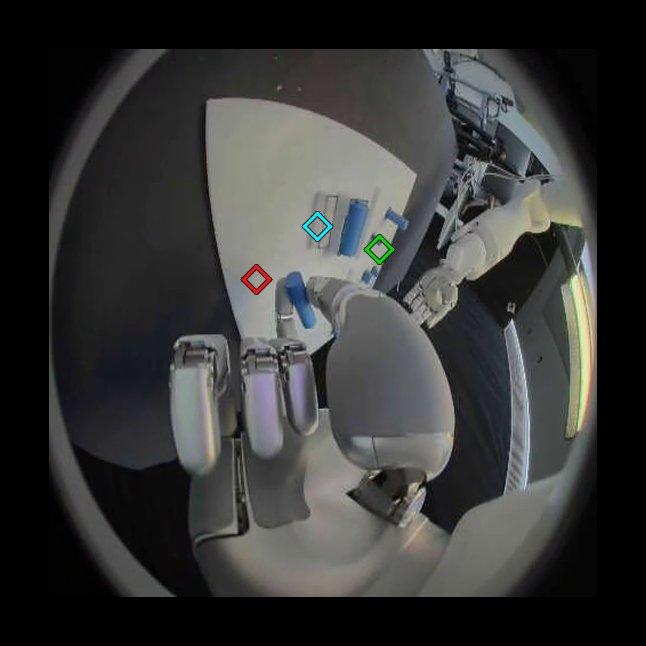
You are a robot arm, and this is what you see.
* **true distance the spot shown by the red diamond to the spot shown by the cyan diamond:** 3.5in.
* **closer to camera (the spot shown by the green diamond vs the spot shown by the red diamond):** The spot shown by the red diamond.
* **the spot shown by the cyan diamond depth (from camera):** 7.0in.
